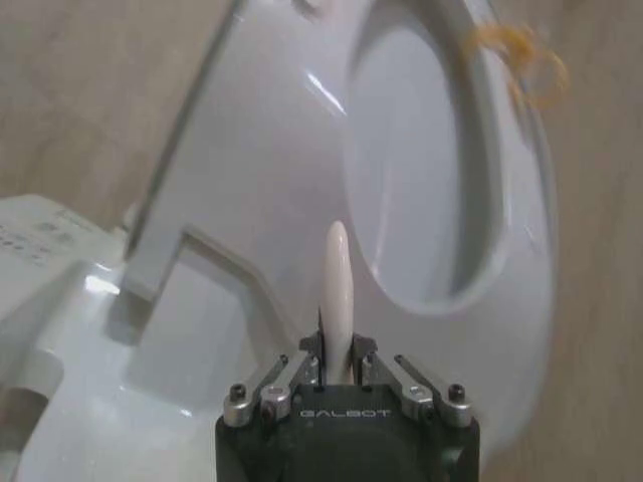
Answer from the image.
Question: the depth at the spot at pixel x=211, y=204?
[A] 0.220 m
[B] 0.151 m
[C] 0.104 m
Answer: [A] 0.220 m

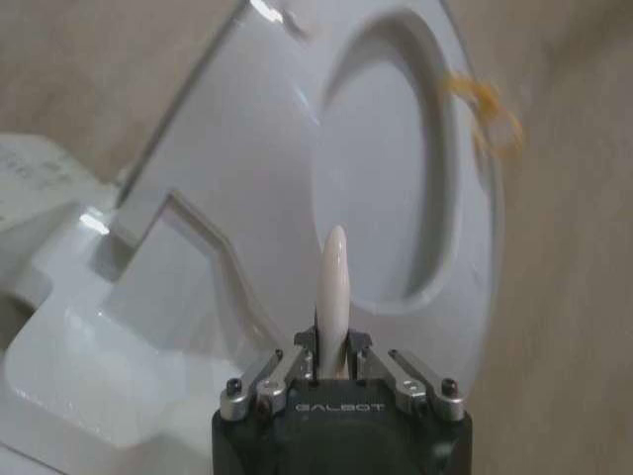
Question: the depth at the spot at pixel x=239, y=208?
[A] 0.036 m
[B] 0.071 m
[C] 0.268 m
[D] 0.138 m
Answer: [C] 0.268 m

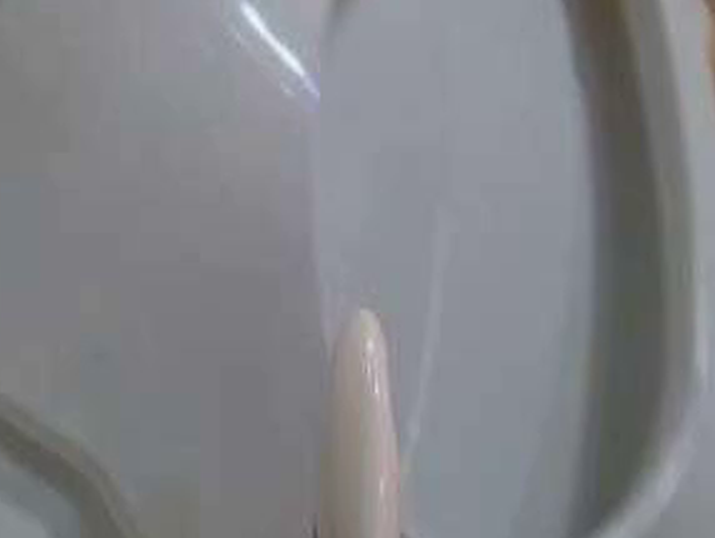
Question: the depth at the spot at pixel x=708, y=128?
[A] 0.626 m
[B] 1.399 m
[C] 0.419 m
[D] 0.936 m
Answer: [C] 0.419 m

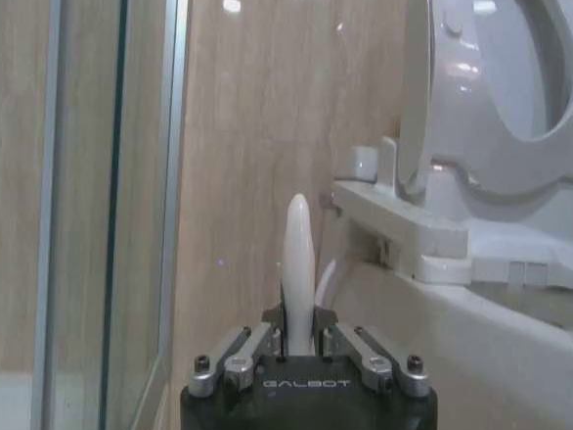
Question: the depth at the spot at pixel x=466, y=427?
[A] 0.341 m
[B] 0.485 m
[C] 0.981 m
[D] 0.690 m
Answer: [A] 0.341 m

